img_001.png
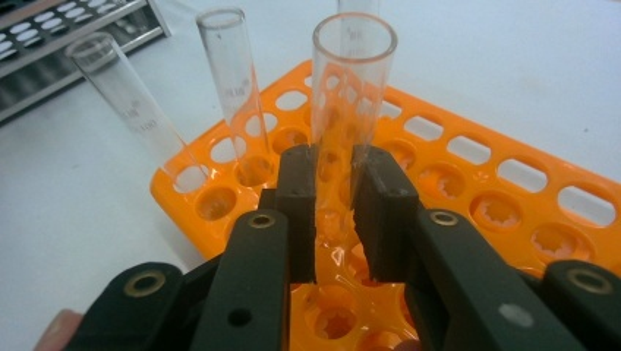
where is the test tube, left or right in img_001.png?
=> left
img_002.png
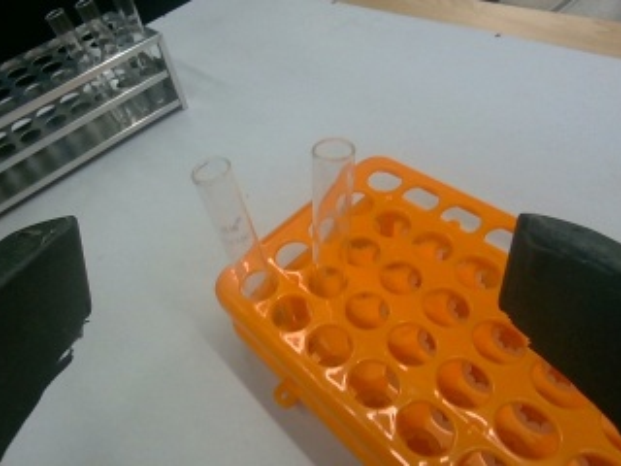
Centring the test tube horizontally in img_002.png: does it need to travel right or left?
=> right
